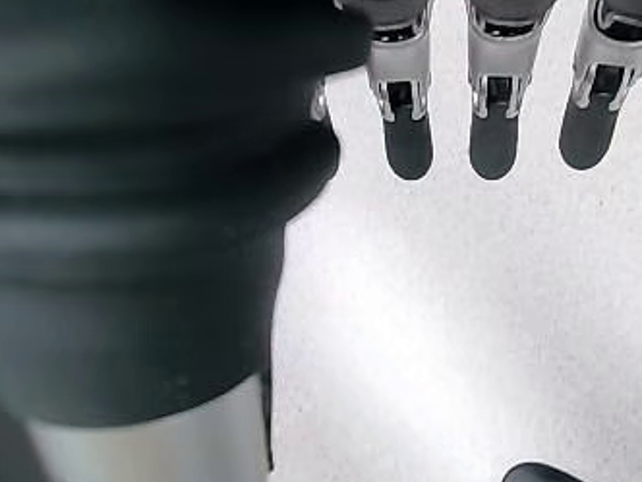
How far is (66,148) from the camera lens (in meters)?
0.055

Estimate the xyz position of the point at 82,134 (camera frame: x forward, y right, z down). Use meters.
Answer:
(0.054, -0.019, -0.008)

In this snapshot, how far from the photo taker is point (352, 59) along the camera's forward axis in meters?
0.068

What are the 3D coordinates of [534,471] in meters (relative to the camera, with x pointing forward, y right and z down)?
(0.527, 0.197, 0.214)

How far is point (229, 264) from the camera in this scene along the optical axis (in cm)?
6.4

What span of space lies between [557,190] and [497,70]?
538mm

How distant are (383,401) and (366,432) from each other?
36 mm

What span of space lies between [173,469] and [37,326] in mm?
22

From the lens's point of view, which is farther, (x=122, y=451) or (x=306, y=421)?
(x=306, y=421)

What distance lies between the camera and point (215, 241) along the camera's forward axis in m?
0.061

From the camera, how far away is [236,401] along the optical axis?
0.072 meters

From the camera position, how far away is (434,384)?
609 mm

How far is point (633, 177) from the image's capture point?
633mm

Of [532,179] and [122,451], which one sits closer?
[122,451]

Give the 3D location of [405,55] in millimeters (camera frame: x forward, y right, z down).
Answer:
(155, 21, -45)

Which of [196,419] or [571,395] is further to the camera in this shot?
[571,395]

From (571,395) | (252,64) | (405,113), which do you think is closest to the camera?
(252,64)

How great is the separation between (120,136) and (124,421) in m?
0.031

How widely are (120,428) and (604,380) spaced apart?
580 mm

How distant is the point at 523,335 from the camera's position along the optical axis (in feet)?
1.966

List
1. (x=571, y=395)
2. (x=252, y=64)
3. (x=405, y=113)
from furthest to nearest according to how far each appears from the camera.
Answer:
(x=571, y=395) → (x=405, y=113) → (x=252, y=64)

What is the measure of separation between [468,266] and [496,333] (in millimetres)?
84

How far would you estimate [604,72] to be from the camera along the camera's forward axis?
14.3 centimetres
